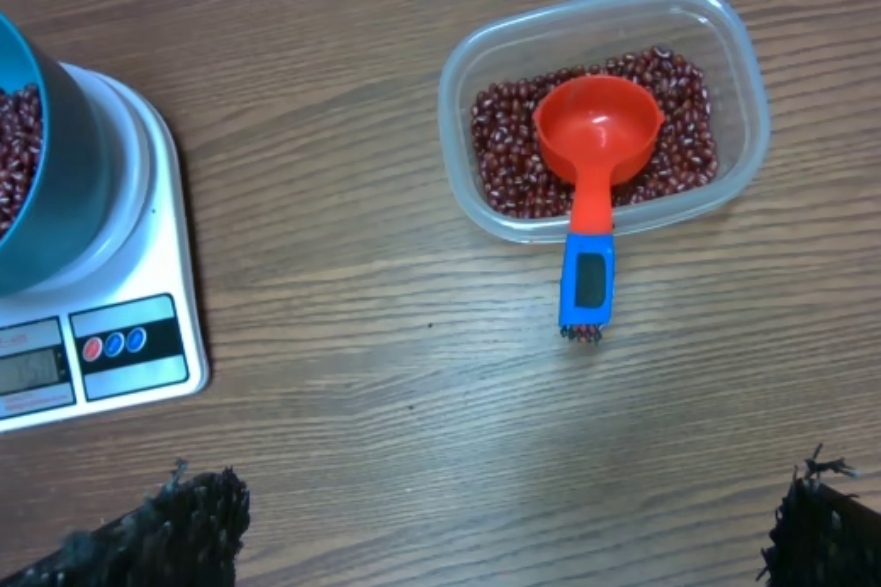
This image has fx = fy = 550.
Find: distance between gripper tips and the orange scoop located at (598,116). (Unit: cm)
27cm
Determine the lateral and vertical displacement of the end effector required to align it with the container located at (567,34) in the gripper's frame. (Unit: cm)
right by 3cm, up by 8cm
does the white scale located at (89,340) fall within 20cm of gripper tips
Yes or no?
no
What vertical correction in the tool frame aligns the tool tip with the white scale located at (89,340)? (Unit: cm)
down by 9cm
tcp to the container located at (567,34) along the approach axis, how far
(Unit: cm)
25cm
